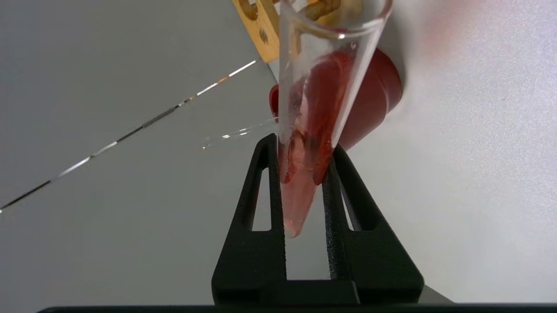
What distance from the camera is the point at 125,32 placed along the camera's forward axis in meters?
0.342

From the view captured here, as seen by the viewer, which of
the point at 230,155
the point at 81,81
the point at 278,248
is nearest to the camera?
the point at 278,248

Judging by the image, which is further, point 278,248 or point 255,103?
point 255,103

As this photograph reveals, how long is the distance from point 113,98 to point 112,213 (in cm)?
15.1

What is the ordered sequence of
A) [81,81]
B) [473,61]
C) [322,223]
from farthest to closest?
[322,223], [81,81], [473,61]

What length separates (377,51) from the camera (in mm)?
235

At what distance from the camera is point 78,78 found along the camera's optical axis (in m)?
0.330

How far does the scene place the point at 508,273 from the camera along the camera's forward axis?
267mm

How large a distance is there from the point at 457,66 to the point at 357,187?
15.3cm

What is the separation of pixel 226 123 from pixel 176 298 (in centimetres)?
27.9

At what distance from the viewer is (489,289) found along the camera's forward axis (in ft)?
1.002

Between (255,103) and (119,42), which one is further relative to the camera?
(255,103)

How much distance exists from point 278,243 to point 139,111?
0.346m

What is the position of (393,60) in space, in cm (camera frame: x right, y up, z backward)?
(9.9, 7.9, -23.5)

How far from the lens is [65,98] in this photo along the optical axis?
328 millimetres

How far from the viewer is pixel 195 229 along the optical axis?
0.424m

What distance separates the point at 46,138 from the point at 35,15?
134 mm

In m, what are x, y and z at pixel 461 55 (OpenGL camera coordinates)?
(0.124, 0.066, -0.186)

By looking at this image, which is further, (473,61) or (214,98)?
(214,98)

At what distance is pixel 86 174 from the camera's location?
0.351 m

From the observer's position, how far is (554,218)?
0.199 metres

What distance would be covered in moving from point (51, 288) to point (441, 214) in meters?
0.480

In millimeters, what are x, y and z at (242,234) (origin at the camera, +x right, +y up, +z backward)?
(-10, -23, -82)
